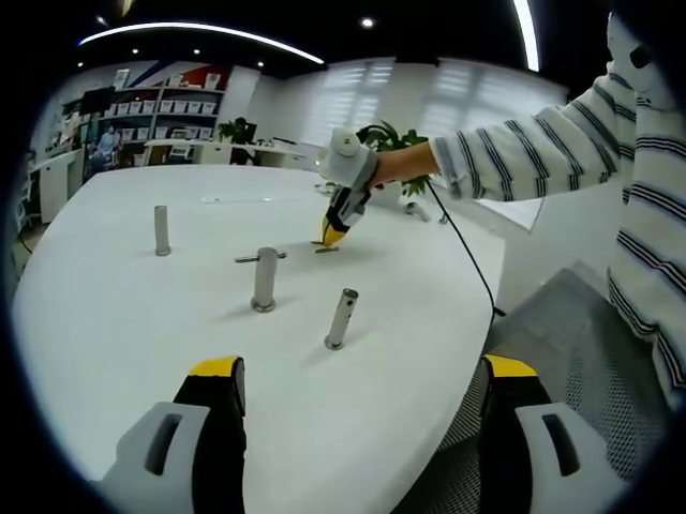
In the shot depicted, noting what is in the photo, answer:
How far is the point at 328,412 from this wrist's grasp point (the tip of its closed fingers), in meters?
0.068

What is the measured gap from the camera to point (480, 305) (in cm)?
38.4

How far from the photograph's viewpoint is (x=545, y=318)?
23.2cm

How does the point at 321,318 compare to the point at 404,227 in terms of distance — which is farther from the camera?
the point at 404,227

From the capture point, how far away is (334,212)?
14.66 inches

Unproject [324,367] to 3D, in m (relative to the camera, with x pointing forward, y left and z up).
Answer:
(0.182, 0.030, -0.093)

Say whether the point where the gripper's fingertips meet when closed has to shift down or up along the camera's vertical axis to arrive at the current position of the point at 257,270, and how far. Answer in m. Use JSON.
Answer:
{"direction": "up", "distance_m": 0.050}

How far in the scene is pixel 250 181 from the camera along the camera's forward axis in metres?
0.682

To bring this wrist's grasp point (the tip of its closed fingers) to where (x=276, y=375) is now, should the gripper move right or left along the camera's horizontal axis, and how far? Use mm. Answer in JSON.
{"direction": "left", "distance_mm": 70}

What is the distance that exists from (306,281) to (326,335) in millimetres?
96

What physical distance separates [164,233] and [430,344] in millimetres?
369

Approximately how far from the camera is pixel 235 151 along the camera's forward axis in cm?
295.3

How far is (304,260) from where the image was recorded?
33.5 centimetres

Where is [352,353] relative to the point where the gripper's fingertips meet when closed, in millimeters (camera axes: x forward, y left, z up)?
(91, 10, -30)

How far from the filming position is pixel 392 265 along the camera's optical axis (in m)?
0.423

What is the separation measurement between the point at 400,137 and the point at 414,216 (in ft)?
1.161

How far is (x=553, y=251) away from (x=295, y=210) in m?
2.420

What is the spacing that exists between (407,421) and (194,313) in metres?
0.219

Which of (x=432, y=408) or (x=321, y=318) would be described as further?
(x=321, y=318)

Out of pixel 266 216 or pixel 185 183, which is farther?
pixel 185 183

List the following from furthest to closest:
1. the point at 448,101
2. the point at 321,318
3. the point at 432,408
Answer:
1. the point at 448,101
2. the point at 321,318
3. the point at 432,408

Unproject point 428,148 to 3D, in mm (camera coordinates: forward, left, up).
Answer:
(271, -94, 154)

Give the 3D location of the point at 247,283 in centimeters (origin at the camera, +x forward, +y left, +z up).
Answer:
(24.6, 13.2, -2.6)

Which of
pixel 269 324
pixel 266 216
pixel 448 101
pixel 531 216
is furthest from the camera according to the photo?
pixel 448 101

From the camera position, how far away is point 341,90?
3020 mm

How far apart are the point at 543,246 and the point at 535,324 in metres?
2.226

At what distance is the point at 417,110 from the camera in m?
2.344
